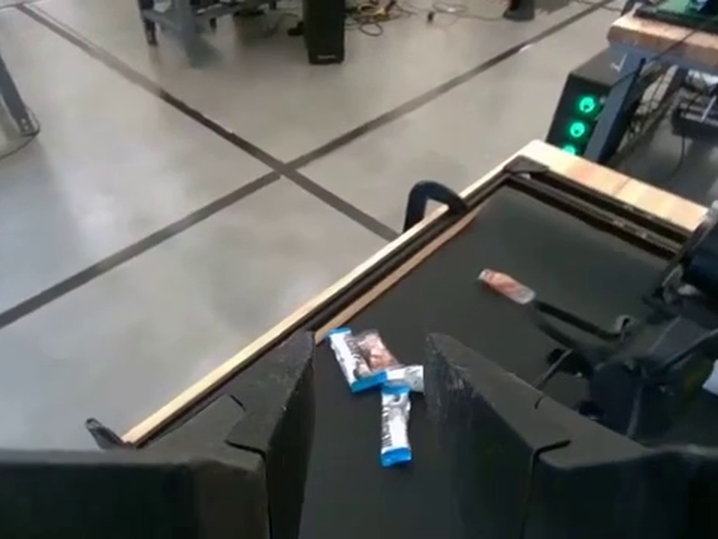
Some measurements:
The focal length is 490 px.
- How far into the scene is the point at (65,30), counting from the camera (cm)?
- 375 centimeters
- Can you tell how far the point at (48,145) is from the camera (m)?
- 2.55 meters
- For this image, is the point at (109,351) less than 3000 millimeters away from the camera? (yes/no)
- yes
